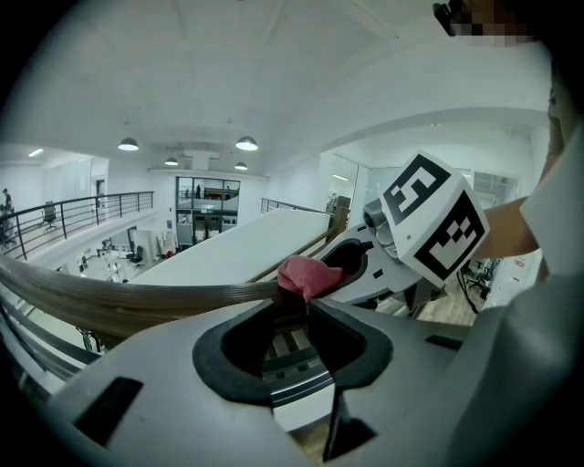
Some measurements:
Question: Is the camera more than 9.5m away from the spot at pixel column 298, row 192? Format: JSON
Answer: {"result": false}

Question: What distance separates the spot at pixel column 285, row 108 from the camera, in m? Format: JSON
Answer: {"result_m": 2.93}

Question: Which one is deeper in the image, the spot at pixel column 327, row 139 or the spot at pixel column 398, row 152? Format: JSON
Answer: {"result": "spot at pixel column 398, row 152"}

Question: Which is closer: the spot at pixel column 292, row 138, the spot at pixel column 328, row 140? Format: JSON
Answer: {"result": "spot at pixel column 328, row 140"}

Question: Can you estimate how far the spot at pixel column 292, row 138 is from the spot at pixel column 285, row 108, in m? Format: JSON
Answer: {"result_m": 0.86}

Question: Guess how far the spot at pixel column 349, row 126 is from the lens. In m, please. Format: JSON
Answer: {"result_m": 1.62}

